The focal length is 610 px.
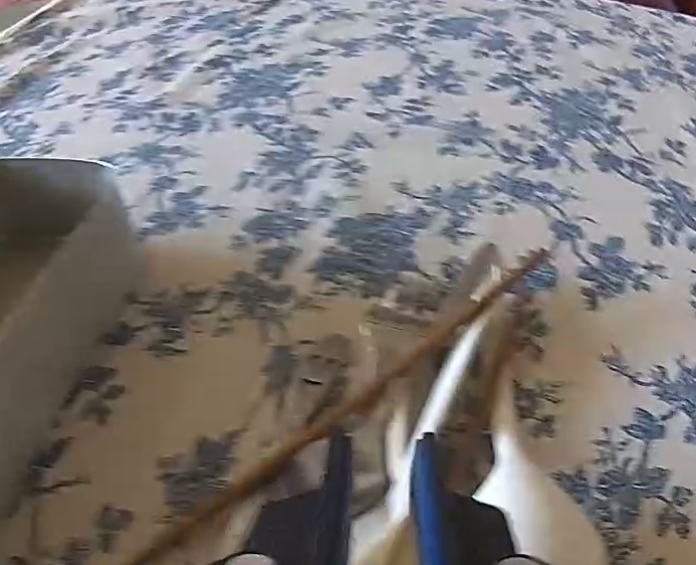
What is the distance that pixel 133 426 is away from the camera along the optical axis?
0.766ft

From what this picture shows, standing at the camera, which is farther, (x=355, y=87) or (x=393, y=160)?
(x=355, y=87)

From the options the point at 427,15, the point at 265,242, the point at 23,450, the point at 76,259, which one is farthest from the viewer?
the point at 427,15

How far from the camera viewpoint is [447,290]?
27.7 cm

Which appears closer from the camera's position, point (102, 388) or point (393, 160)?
point (102, 388)

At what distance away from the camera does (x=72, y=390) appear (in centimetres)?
24.8

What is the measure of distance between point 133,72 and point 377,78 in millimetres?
215

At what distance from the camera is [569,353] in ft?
0.805

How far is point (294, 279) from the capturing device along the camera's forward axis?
0.289 meters

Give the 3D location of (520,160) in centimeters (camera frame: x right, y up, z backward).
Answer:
(10.2, 7.3, -35.0)

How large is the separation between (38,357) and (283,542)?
17.6cm

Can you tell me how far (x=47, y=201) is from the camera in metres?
0.307

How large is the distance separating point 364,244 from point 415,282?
37 millimetres

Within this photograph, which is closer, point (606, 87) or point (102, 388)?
point (102, 388)

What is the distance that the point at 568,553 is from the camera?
0.164 meters

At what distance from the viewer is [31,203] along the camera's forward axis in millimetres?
310

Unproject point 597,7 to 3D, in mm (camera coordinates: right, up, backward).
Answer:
(258, 292, -560)

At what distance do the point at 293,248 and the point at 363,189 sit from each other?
2.32 inches

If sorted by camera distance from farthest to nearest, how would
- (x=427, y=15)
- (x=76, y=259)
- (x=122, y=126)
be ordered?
(x=427, y=15) > (x=122, y=126) > (x=76, y=259)

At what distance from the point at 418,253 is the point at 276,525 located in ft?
0.704

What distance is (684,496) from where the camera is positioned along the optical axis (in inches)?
7.57

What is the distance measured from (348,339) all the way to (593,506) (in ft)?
0.397

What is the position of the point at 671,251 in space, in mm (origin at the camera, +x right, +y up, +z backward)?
(167, 17, -287)
